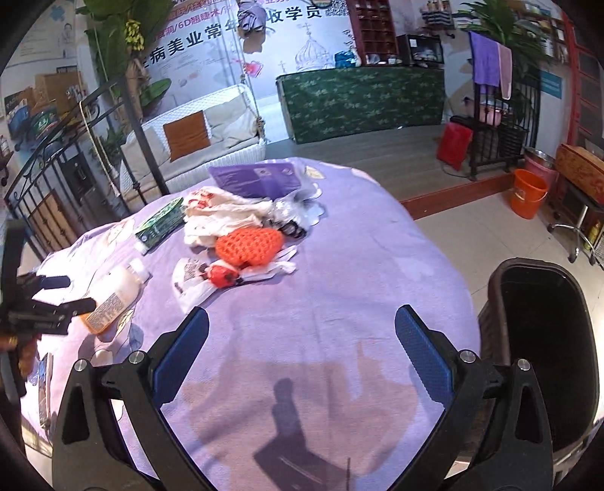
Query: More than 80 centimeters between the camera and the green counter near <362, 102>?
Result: yes
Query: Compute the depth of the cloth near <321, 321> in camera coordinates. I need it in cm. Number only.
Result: 20.2
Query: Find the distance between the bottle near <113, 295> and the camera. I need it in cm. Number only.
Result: 22.9
